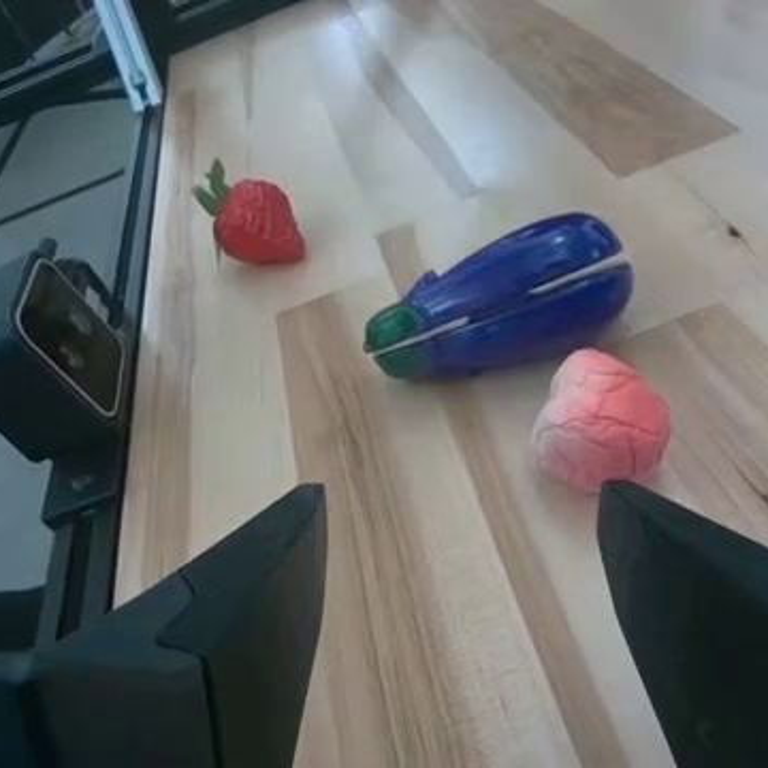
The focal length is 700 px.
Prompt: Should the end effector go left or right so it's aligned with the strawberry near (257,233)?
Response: I'm going with left.

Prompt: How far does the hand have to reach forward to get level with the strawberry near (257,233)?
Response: Estimated 16.8 cm.

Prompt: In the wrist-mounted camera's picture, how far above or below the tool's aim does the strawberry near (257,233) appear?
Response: 1.8 cm up.

